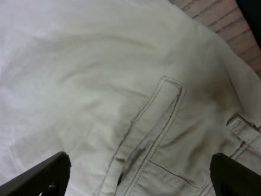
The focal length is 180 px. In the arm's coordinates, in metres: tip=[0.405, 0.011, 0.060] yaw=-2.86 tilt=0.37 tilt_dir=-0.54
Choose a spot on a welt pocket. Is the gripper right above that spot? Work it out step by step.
Welt pocket: pixel (157, 119)
Where the gripper would land: (159, 125)
Error right in the image ≈ -0.001 m
Error up in the image ≈ 0.004 m
Image right, in the arm's axes = (cos(yaw), sin(yaw)) = (cos(-2.86), sin(-2.86)) = (-0.961, -0.278)
Image up, in the arm's axes = (-sin(yaw), cos(yaw)) = (0.278, -0.961)
Move = error right × image right + error up × image up = -0.001 × (-0.961, -0.278) + 0.004 × (0.278, -0.961) = (0.002, -0.004) m
Target = tip + move = (0.405, 0.011) + (0.002, -0.004) = (0.407, 0.007) m
Length of the move = √(0.002² + (-0.004)²) = 0.004 m
Lined up (within 0.02 m)? 0.004 < 0.02, so yes
